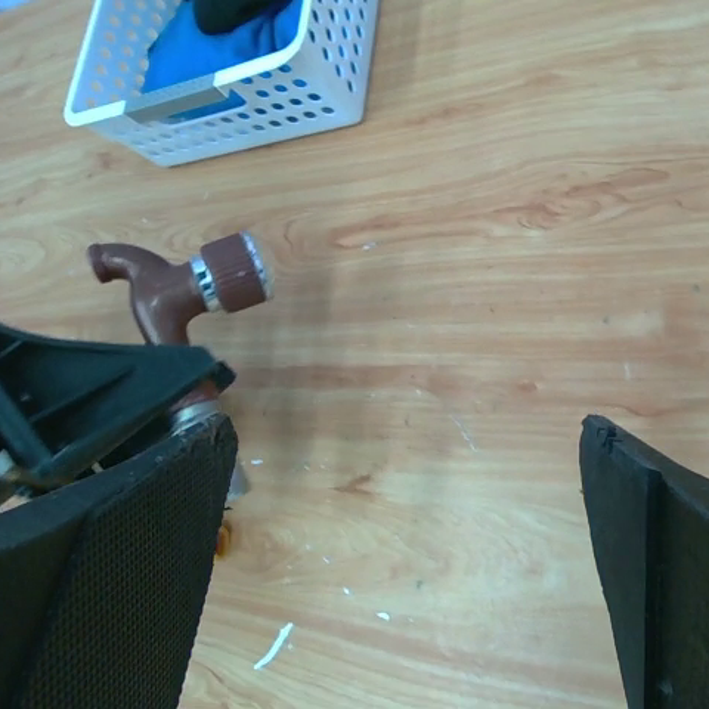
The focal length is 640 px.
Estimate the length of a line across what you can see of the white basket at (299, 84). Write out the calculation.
Physical size ≈ 21.8 cm
Opposite edges: (71, 83), (367, 83)
Apparent size = 367 - 71 = 296 px
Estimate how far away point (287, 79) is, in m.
0.392
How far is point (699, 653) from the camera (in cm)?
8.5
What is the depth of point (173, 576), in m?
0.113
